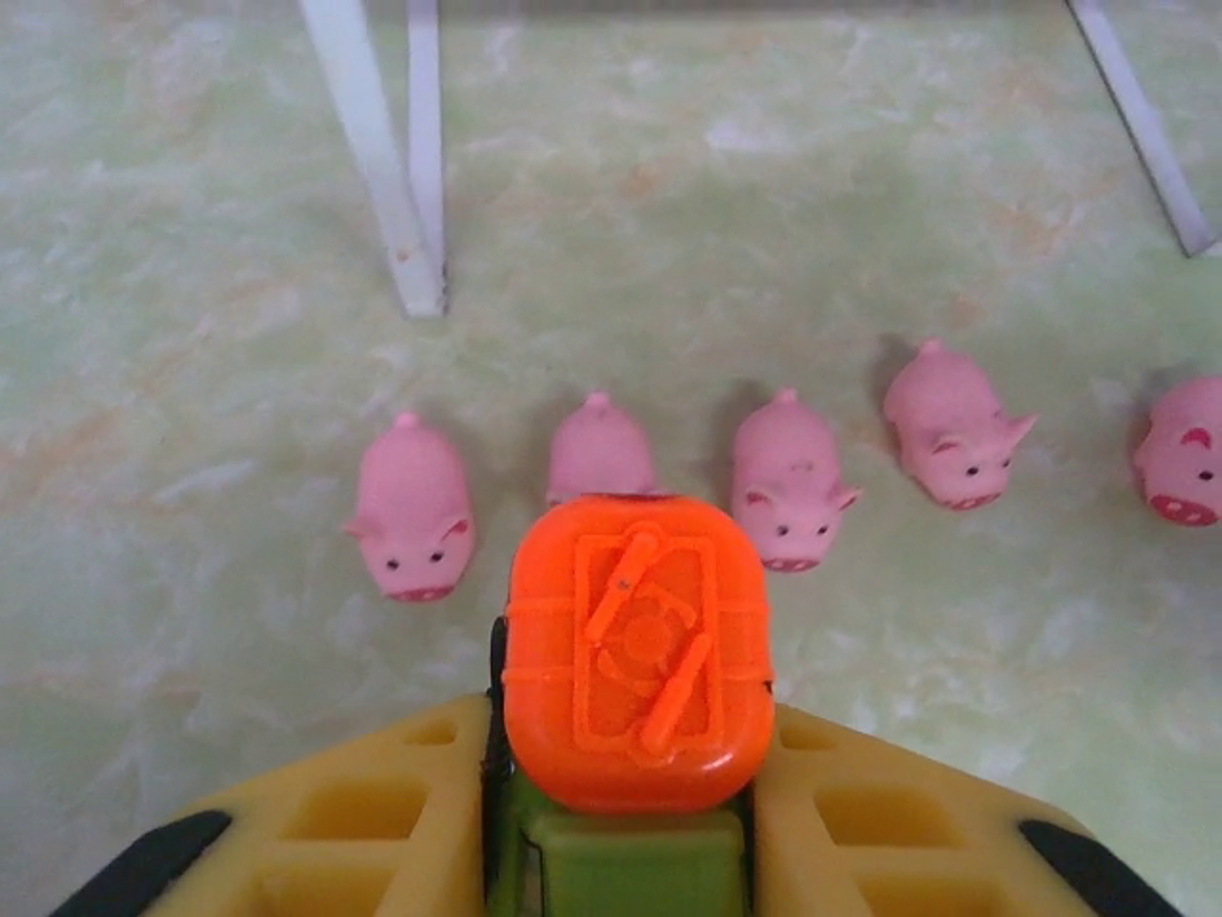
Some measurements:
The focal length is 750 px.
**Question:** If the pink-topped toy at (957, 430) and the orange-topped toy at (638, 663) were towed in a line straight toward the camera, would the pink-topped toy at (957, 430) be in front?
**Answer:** no

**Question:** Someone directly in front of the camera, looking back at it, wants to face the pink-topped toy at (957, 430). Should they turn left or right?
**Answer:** left

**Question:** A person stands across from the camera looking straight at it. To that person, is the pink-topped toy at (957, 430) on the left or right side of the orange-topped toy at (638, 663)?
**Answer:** left

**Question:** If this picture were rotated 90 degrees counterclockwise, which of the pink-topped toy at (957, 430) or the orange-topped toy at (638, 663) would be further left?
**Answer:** the pink-topped toy

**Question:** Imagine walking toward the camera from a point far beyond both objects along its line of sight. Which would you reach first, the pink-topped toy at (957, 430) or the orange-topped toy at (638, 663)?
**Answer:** the pink-topped toy

